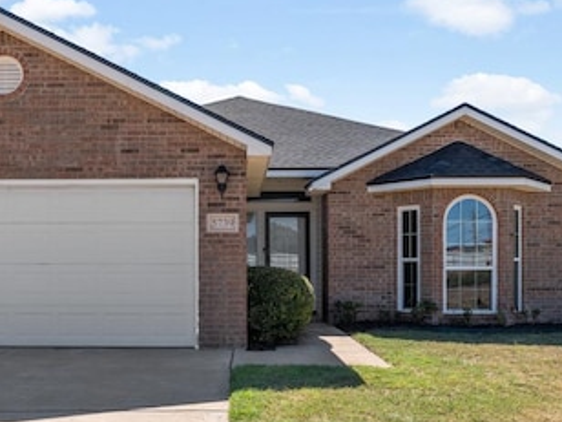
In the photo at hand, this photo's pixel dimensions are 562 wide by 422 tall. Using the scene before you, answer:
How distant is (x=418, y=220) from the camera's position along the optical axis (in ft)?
42.2

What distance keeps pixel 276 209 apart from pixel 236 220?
18.3 feet

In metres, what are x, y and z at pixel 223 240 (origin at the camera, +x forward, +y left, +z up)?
(9.17, 0.84, -0.43)

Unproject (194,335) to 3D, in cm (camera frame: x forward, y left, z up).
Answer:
(913, 128, -183)

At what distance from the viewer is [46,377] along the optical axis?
681cm

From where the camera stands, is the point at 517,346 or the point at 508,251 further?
the point at 508,251

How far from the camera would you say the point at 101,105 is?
916 cm

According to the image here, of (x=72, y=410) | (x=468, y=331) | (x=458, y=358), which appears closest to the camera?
(x=72, y=410)

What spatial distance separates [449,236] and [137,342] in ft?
21.8

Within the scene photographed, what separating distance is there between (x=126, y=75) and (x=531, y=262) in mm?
9064

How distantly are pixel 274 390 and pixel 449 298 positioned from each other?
723 centimetres

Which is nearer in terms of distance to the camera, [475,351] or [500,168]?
[475,351]

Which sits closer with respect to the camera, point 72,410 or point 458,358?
point 72,410

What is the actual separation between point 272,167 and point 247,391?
8.30 meters

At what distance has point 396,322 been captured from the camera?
1282cm

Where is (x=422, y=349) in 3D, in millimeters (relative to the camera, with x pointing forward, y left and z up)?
(9438, -2071, -2060)

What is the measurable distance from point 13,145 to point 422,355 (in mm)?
6546

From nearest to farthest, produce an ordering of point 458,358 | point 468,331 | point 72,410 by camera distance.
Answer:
point 72,410, point 458,358, point 468,331

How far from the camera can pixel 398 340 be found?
10543mm

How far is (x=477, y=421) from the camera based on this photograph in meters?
5.25

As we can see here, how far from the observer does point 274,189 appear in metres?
14.8

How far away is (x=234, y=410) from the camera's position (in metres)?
5.40

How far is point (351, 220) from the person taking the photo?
43.7 ft
